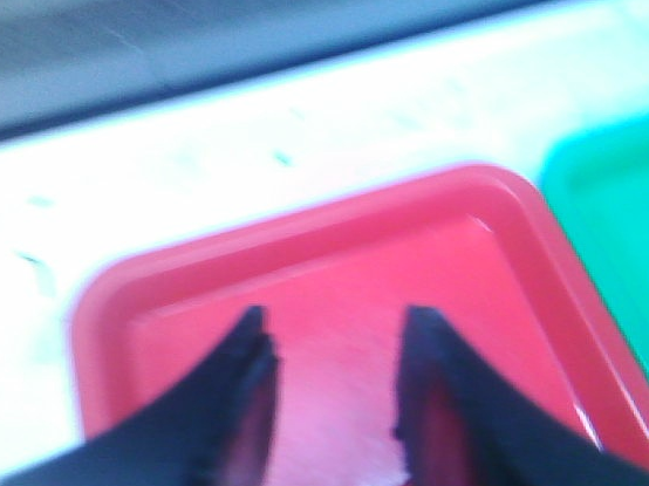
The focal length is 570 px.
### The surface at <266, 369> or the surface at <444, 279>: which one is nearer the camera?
The surface at <266, 369>.

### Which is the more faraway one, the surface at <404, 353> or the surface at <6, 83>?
The surface at <6, 83>.

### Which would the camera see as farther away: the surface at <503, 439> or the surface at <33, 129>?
The surface at <33, 129>.

